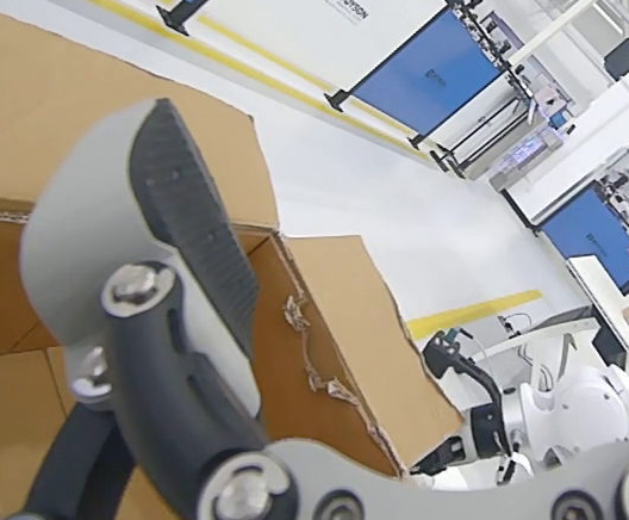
Camera distance of the spot at (328, 91), in metres?
3.76 m

How far away does the spot at (44, 426) sit from the point where this was shot, in metres?
0.50 m

ok so the spot at (413, 128) and the spot at (150, 17), which one is further away from the camera in this shot
the spot at (413, 128)

how far away is the spot at (226, 70) from the camera in this shot
Report lengths in metres.
2.91 m

Taking 4 m as the threshold, is the spot at (550, 214) beyond it from the camera?
yes

How far away from the viewer does the spot at (620, 112) sit, in metres?
6.58 m

